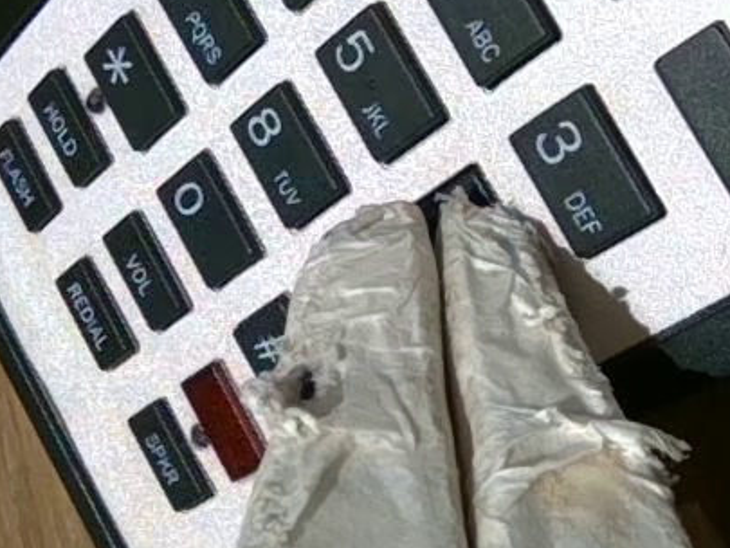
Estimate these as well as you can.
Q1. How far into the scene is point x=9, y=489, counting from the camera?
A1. Estimated at 0.22 m.

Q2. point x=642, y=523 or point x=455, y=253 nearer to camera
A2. I'd say point x=642, y=523.

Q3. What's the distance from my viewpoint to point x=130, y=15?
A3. Looks like 0.14 m.

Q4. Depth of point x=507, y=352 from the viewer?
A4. Close to 0.10 m.

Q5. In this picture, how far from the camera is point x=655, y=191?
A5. 0.11 m or so.

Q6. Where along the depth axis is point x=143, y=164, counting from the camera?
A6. I'd estimate 0.15 m.

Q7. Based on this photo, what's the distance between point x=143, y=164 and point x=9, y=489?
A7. It comes to 0.10 m.

